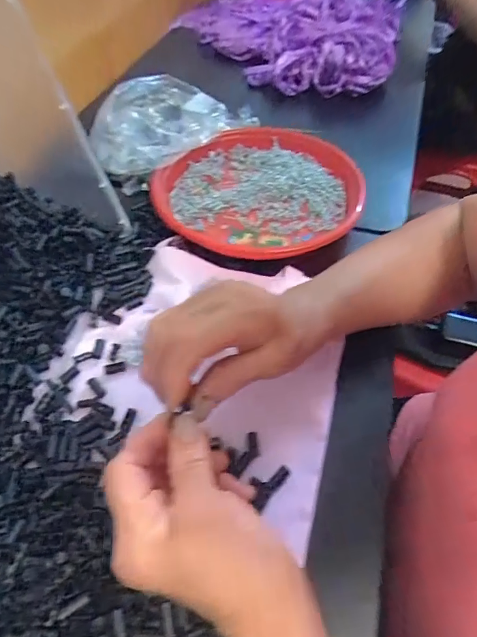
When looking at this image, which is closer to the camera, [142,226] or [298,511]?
[298,511]

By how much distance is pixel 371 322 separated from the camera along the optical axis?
1.156ft

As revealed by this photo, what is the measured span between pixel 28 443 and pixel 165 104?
1.495 feet

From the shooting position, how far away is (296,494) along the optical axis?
1.008 feet

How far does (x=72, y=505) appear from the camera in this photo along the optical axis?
0.30 m

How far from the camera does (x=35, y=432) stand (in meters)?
0.33

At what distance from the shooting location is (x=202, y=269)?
1.415 ft

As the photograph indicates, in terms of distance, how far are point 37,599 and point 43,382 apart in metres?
0.16

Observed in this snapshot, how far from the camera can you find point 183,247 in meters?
0.44

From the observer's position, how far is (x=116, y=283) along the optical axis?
16.82 inches

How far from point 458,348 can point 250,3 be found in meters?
0.77

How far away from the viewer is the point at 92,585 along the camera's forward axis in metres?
0.26

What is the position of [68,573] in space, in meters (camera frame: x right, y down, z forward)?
(-0.105, 0.157, 0.265)

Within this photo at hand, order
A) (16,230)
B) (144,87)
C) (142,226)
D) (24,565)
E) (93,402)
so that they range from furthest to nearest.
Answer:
(144,87)
(142,226)
(16,230)
(93,402)
(24,565)

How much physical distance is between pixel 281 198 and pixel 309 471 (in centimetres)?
31.6

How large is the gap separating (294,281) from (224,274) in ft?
0.23

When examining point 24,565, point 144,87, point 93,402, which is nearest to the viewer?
point 24,565

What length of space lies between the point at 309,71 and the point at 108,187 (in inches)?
17.12

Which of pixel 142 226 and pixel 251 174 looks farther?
pixel 251 174

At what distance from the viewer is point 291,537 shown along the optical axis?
0.939 ft

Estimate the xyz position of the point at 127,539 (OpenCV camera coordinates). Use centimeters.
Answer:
(-5.4, 10.8, 20.9)

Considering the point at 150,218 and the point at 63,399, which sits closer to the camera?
the point at 63,399

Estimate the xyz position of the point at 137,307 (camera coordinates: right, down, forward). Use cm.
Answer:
(-9.9, -1.0, 42.0)
